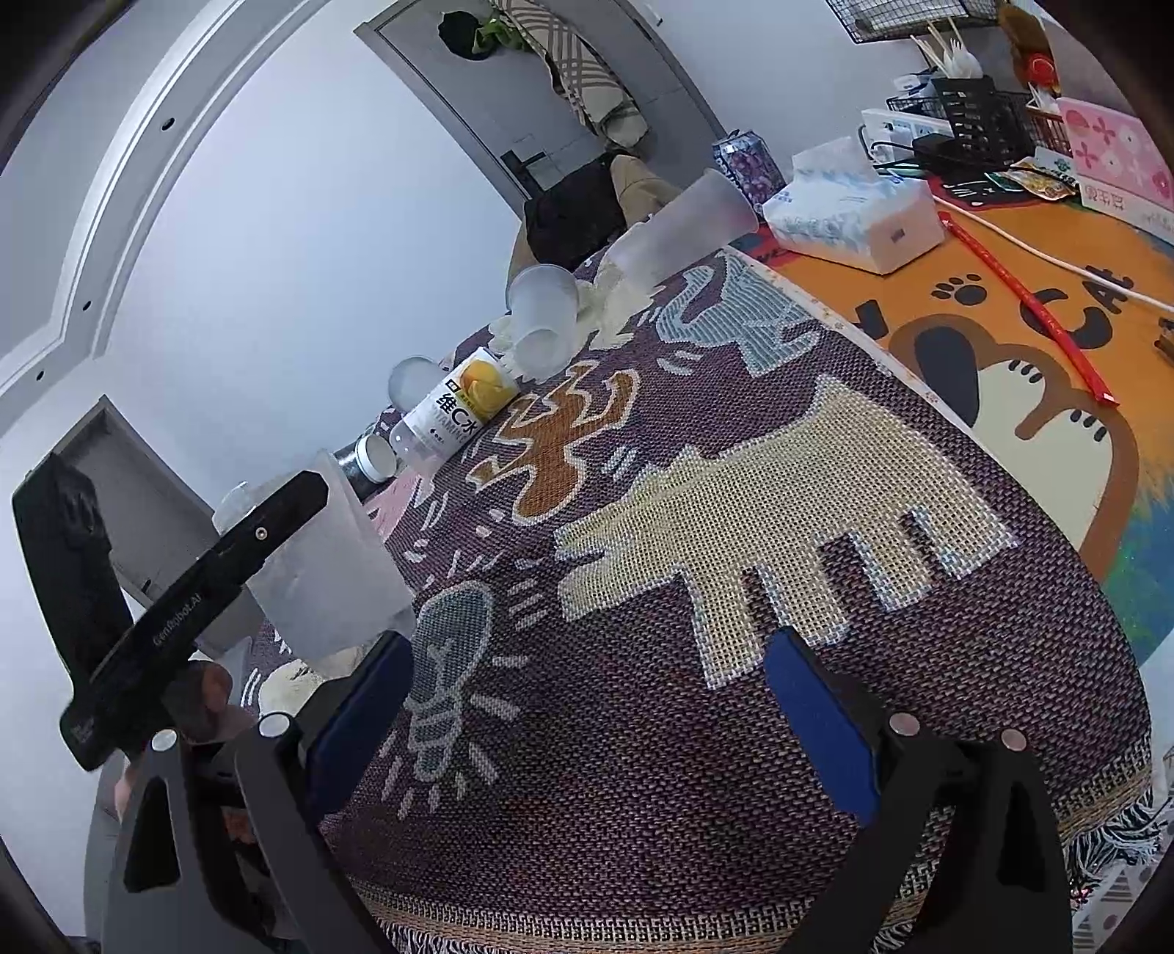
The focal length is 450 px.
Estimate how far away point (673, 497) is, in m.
0.215
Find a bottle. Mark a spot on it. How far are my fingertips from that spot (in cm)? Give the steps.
Where the fingertips would meet: pixel (590, 627), depth ≈ 12.9 cm
Bottle: pixel (470, 395), depth ≈ 40.4 cm
Forward = object depth - fingertip depth = 40.4 - 12.9 = 27.5 cm
Right of the fingertips ≈ -11.0 cm
Down from the fingertips ≈ -13.7 cm
Straight-line distance = sqrt(forward^2 + right^2 + down^2) = sqrt(27.5^2 + (-11.0)^2 + (-13.7)^2) = 32.6 cm
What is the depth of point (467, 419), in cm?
41.1
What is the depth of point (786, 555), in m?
0.160
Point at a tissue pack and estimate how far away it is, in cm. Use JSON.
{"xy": [845, 213], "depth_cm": 22.7}
